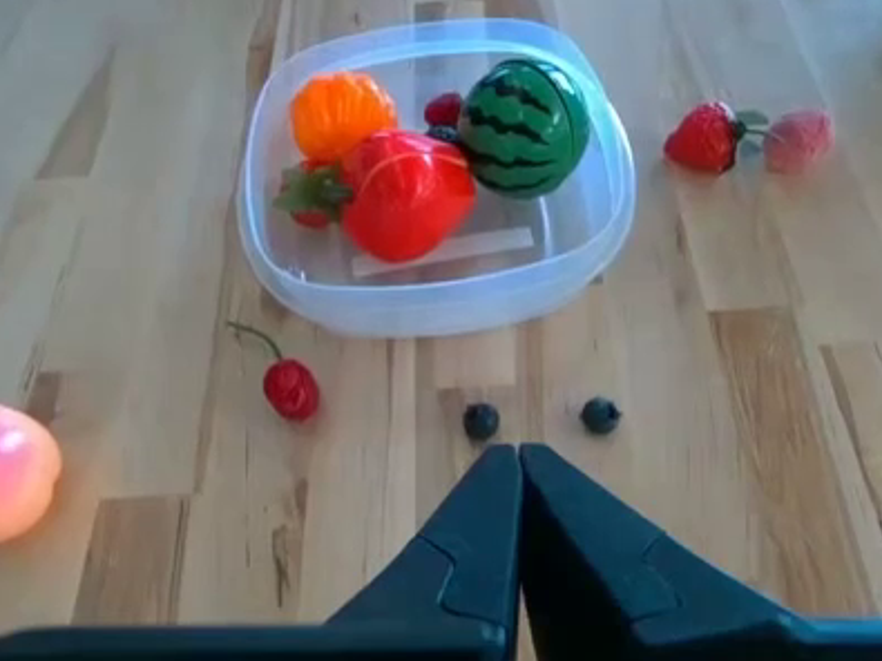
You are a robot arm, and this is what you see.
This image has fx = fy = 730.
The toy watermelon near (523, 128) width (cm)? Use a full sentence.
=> The width across the toy watermelon near (523, 128) works out to 5.9 cm.
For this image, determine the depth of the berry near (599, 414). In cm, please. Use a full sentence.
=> The z-distance from the camera to the berry near (599, 414) is 29.8 cm.
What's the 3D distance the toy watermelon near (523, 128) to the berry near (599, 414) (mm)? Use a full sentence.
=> The real-world distance between the toy watermelon near (523, 128) and the berry near (599, 414) is approximately 128 mm.
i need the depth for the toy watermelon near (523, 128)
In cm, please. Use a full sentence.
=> Looking through the camera, the toy watermelon near (523, 128) is about 31.6 cm away.
